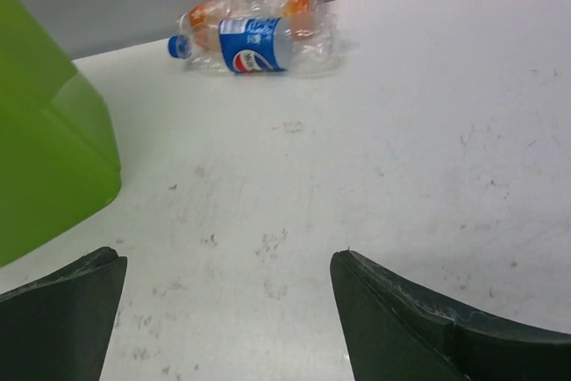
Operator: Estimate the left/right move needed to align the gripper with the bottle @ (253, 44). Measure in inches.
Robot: Right by 1.1 in
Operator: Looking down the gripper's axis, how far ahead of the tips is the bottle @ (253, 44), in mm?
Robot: 363 mm
